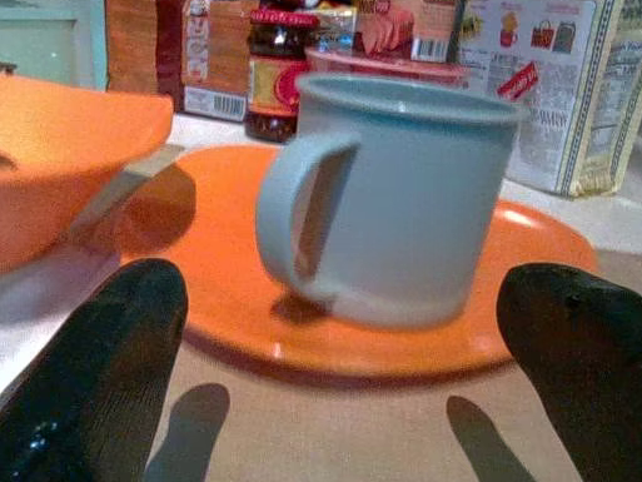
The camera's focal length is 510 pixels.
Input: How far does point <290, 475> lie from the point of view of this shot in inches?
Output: 5.1 in.
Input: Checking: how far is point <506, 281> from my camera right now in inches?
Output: 4.2 in.
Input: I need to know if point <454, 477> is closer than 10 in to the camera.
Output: Yes.
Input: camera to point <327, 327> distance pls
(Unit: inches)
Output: 7.0 in.
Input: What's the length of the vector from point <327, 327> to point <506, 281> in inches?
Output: 3.3 in.
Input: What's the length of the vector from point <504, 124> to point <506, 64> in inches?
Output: 11.1 in.
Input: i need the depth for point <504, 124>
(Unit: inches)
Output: 6.2 in.
